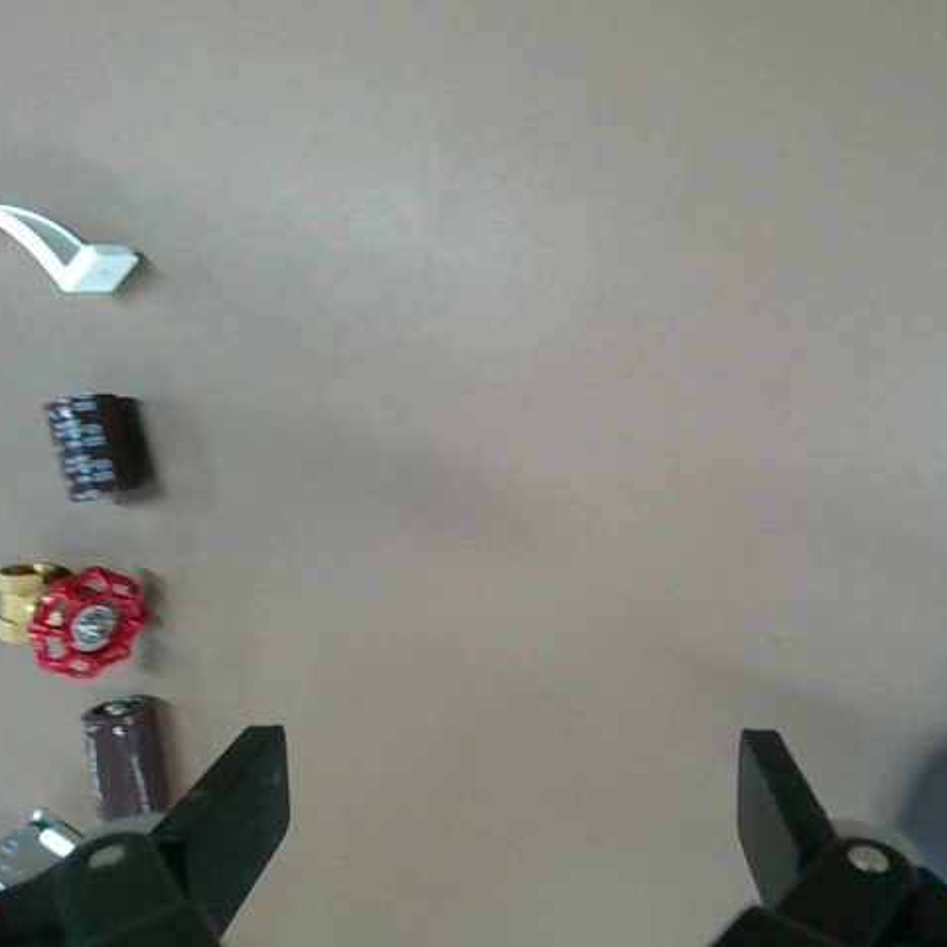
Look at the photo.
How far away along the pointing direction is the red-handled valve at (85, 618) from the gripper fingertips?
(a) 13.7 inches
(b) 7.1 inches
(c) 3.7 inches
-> b
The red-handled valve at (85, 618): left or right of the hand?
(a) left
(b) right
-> a
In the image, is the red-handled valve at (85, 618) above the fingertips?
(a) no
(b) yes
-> b
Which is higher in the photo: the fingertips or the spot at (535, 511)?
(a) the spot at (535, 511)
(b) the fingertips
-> a
